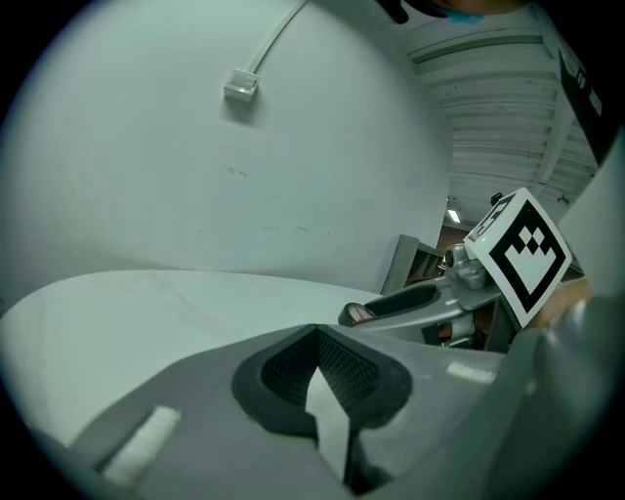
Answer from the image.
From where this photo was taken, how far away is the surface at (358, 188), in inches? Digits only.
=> 24.2
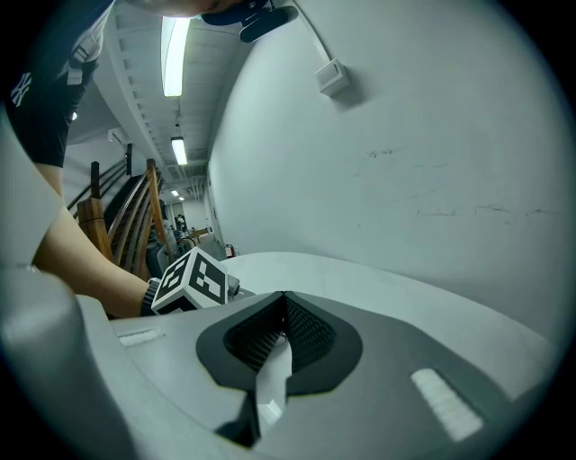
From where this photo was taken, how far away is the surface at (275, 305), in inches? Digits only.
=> 3.4
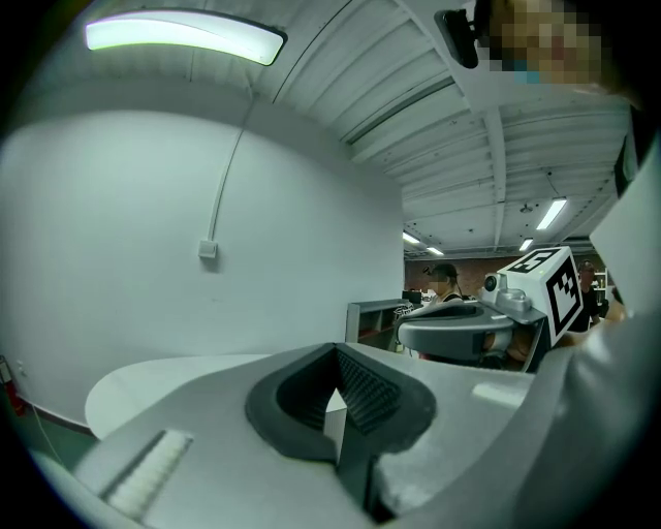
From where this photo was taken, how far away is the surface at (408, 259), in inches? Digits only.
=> 177.5
